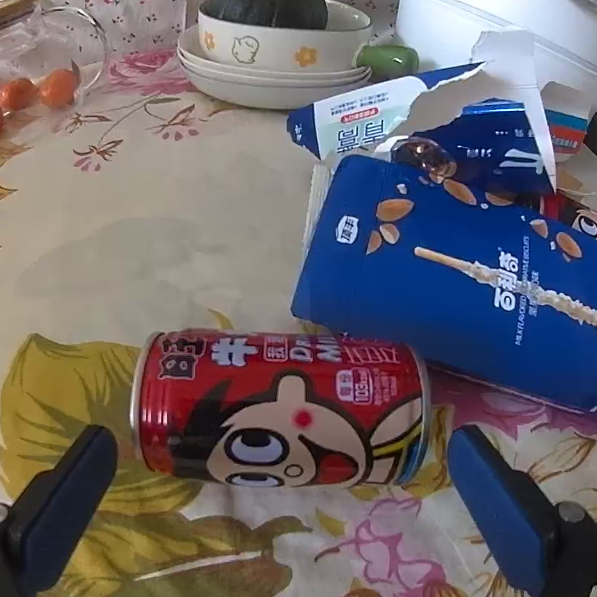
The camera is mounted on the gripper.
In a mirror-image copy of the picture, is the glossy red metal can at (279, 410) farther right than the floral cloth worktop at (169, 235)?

no

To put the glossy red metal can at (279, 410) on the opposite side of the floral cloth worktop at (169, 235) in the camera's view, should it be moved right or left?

left

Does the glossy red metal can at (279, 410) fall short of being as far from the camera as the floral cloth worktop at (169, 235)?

yes

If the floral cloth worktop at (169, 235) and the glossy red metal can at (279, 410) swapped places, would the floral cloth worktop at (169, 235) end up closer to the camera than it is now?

yes

